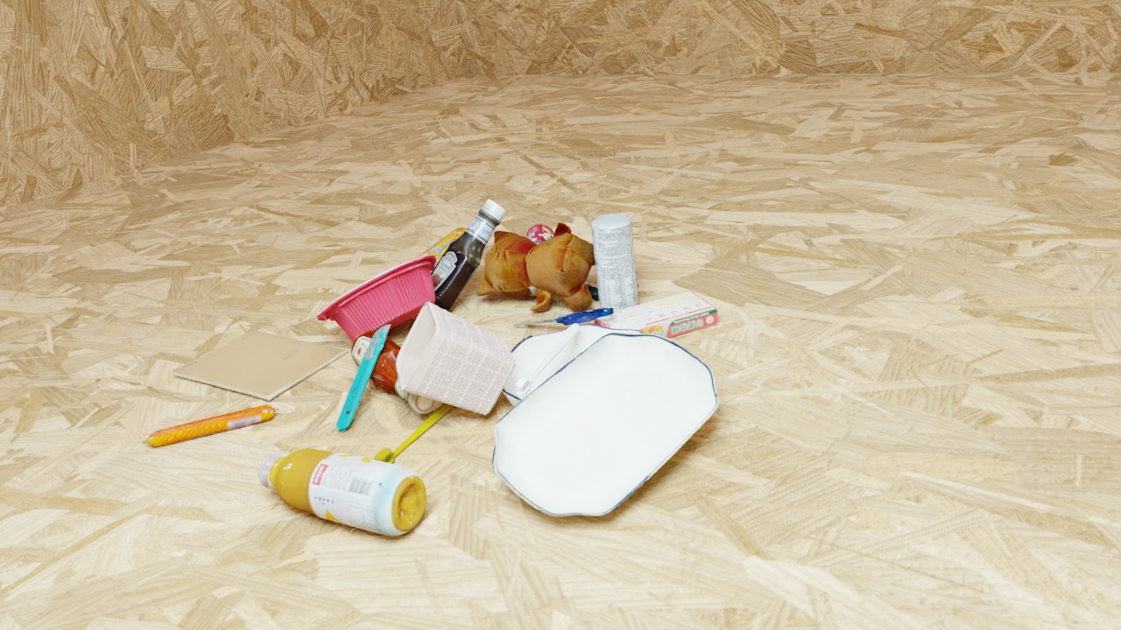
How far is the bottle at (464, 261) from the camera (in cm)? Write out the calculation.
Edges: (496, 202), (434, 301)
Real size across the view ≈ 18.3 cm
Apparent size = √((496 - 434)² + (301 - 202)²) = 117 px
Focal length ≈ 800 px
Distance from the camera = focal length × real size / apparent size = 800 × 18.3 / 117 = 125.1 cm
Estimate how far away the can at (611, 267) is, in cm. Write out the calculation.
Edges: (610, 214), (619, 310)
Real size across the view ≈ 14.0 cm
Apparent size = √((619 - 610)² + (310 - 214)²) = 96 px
Distance from the camera = focal length × real size / apparent size = 800 × 14.0 / 96 = 116.7 cm
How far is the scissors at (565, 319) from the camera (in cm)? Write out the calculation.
Edges: (516, 326), (612, 308)
Real size across the view ≈ 14.0 cm
Apparent size = √((612 - 516)² + (326 - 308)²) = 98 px
Distance from the camera = focal length × real size / apparent size = 800 × 14.0 / 98 = 114.3 cm
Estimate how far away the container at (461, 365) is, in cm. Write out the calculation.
Edges: (403, 341), (502, 390)
Real size across the view ≈ 13.0 cm
Apparent size = √((502 - 403)² + (390 - 341)²) = 110 px
Distance from the camera = focal length × real size / apparent size = 800 × 13.0 / 110 = 94.5 cm
